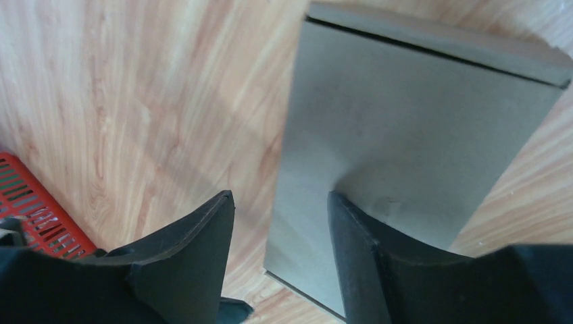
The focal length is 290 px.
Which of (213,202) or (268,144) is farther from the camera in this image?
(268,144)

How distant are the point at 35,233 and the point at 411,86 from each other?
71.9 centimetres

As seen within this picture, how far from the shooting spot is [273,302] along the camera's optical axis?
0.333m

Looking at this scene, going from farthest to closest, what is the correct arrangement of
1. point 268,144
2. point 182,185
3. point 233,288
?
point 233,288 > point 182,185 > point 268,144

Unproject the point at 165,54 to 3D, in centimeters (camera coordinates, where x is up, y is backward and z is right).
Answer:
(8.8, -23.9, -9.8)

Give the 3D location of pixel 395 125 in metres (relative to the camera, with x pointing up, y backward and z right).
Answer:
(0.015, -0.122, 0.047)

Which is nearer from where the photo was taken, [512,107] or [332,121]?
[512,107]

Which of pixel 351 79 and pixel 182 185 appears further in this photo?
pixel 182 185

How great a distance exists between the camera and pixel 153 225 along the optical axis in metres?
0.410

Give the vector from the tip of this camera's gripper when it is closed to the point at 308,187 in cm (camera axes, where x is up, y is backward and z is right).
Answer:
(0.3, -1.2, 2.0)

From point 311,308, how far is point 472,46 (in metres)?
0.280

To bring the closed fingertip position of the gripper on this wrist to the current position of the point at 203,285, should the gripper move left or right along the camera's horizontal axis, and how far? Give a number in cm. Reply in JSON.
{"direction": "left", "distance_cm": 1.9}

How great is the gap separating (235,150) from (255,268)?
0.482ft

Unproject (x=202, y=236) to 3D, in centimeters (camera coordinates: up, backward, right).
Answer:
(-2.3, -8.9, -2.5)

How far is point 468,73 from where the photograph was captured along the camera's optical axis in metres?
0.102

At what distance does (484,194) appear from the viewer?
118 mm

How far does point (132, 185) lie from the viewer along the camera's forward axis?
38.7 centimetres

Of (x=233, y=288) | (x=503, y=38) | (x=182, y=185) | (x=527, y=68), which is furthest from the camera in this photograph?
(x=233, y=288)

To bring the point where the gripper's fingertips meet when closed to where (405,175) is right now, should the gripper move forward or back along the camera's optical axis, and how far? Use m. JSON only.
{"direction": "back", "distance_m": 0.020}

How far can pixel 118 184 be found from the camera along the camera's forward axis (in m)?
0.409

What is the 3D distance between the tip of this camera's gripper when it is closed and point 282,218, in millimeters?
37

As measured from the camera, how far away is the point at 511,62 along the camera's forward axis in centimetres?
9.7

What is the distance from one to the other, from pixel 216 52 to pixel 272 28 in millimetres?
52

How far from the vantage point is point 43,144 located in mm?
495

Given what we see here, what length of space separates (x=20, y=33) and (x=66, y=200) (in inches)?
13.41

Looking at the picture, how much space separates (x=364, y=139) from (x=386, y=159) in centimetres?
1.3

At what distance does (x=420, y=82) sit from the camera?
0.363 ft
